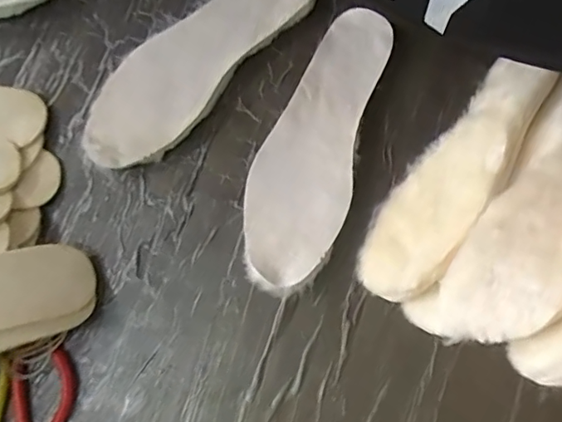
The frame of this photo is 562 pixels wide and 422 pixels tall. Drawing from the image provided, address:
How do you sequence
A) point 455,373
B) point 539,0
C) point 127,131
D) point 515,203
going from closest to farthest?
point 539,0
point 515,203
point 455,373
point 127,131

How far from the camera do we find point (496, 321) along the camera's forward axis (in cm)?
36.7

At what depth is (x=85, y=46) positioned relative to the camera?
1.832 ft

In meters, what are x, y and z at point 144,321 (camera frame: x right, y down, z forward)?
(-0.124, 0.102, 0.497)

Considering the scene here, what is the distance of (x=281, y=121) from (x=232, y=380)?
9.47 inches

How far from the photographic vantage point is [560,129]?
41.1 centimetres

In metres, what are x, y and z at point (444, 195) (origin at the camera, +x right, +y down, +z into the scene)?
(0.140, -0.013, 0.440)

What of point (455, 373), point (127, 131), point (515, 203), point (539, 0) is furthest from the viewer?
point (127, 131)

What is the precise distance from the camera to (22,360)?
1.596ft

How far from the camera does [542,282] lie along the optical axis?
0.358 m

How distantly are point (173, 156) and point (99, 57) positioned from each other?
137 millimetres

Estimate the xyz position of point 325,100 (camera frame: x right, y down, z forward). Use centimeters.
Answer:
(4.3, -10.6, 50.2)

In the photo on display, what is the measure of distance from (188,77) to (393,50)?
20.1 cm

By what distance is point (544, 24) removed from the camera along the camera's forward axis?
220mm

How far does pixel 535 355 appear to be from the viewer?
1.183ft

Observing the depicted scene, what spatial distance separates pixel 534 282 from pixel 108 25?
473 mm

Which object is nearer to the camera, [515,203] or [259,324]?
[515,203]

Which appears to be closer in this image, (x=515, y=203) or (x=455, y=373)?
(x=515, y=203)

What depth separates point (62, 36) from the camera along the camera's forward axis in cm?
56.2

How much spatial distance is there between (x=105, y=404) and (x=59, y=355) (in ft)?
0.196

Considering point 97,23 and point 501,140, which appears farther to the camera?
point 97,23

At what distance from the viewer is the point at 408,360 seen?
46.2 cm

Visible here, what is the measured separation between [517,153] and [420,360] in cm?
19.8
